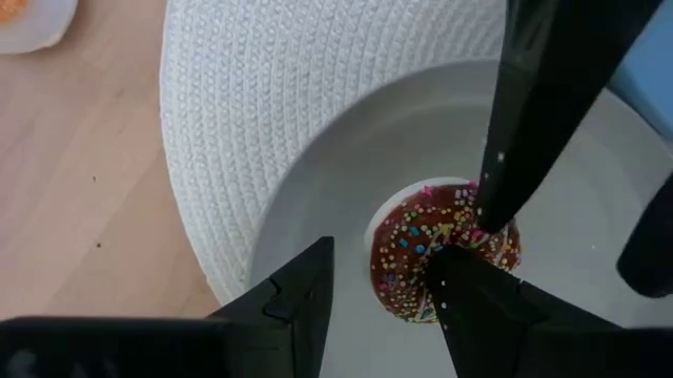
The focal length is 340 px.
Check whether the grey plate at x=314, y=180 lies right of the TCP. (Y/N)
N.
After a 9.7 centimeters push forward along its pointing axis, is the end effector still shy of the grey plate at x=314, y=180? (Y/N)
N.
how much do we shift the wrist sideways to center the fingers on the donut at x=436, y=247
0.7 inches to the right.
